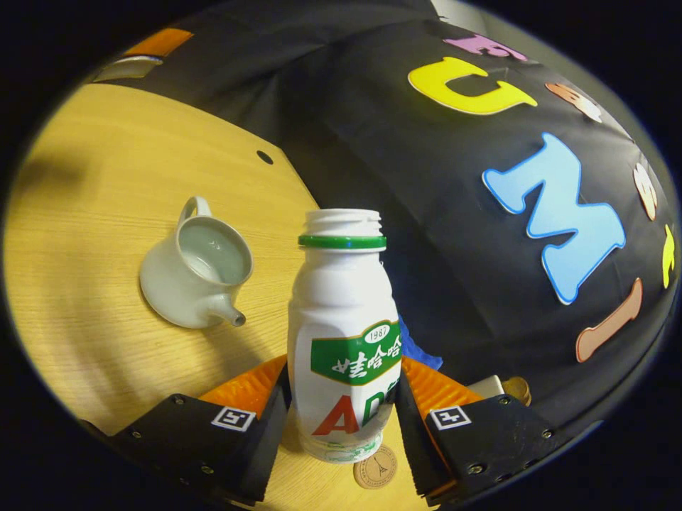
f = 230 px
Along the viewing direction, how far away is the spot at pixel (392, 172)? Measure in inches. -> 15.7 in, roughly.
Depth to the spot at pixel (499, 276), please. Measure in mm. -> Roughly 313 mm from the viewpoint.
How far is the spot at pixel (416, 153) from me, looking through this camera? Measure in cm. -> About 37.3 cm.
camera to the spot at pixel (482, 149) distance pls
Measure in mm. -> The camera is 311 mm from the spot at pixel (482, 149).
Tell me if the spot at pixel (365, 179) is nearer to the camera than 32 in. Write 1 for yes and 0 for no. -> 1
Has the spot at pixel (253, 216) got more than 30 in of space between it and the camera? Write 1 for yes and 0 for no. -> 0
